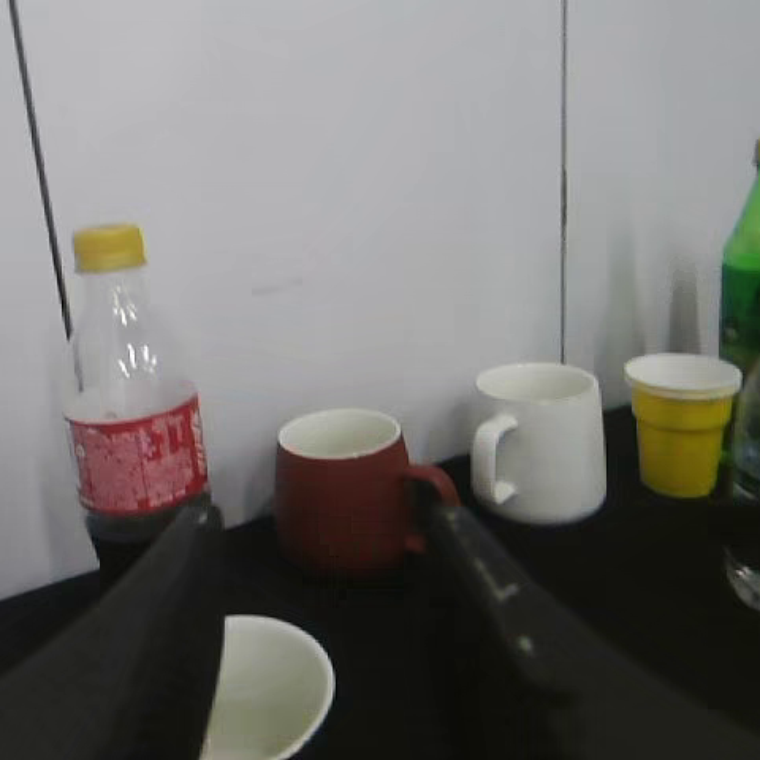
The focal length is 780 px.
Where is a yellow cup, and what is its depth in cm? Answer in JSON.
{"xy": [683, 420], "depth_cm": 52.3}
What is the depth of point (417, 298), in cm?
58.7
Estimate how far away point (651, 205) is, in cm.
68.1
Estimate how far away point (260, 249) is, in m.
0.52
